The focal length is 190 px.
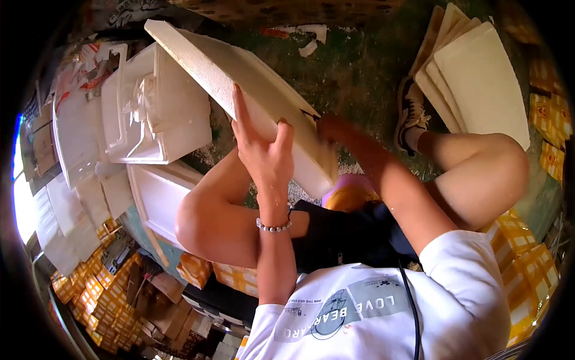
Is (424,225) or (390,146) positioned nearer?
(424,225)

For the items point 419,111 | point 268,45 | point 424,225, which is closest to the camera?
point 424,225

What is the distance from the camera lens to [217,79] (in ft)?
0.819

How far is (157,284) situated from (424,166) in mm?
3088

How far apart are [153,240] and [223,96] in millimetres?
1217

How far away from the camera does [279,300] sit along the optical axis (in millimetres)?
314

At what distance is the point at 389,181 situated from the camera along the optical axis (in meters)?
0.290

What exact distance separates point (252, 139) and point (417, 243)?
0.968 ft

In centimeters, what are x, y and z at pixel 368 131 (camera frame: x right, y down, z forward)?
(30.5, -18.6, 63.5)

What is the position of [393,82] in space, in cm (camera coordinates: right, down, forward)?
(38.4, -36.0, 52.5)

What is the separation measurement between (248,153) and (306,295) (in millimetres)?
285

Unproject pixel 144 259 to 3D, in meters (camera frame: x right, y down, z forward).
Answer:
(-1.982, 1.066, 1.779)

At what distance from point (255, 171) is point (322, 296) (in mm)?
264

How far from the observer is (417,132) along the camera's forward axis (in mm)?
467

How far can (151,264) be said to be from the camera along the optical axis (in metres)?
1.808

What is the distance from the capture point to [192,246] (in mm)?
293

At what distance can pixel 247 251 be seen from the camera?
0.344m

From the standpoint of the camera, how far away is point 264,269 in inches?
12.57

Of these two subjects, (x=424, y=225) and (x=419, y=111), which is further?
(x=419, y=111)

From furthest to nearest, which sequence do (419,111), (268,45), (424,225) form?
(268,45) > (419,111) > (424,225)

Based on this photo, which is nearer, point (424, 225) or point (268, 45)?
point (424, 225)

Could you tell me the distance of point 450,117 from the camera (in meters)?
0.396

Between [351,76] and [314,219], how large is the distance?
1.679 ft
